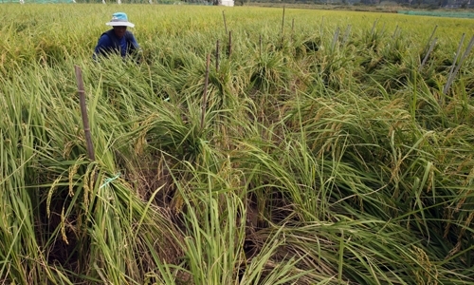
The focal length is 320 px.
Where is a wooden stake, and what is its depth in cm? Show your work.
Location: (84, 113)
Edge pixels: (77, 66), (92, 160)
Span in pixels = sqrt((92 - 77)^2 + (160 - 66)^2) = 95 px
Physical span: about 51.7 cm
Depth = focal length * physical span / span in pixels = 320 * 51.7 / 95 = 174.1 cm
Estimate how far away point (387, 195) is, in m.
2.144
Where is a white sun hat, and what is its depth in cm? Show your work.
Location: (119, 20)
Edge pixels: (105, 23), (134, 24)
Span in pixels = sqrt((134 - 105)^2 + (24 - 23)^2) = 29 px
Physical span: about 33.6 cm
Depth = focal length * physical span / span in pixels = 320 * 33.6 / 29 = 370.8 cm
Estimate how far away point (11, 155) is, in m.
1.795
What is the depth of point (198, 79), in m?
3.144
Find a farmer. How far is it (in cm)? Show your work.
Location: (117, 38)
Edge pixels: (96, 59), (127, 17)
Span in pixels = sqrt((127 - 96)^2 + (59 - 17)^2) = 52 px
Physical span: about 63.2 cm
Depth = focal length * physical span / span in pixels = 320 * 63.2 / 52 = 388.9 cm
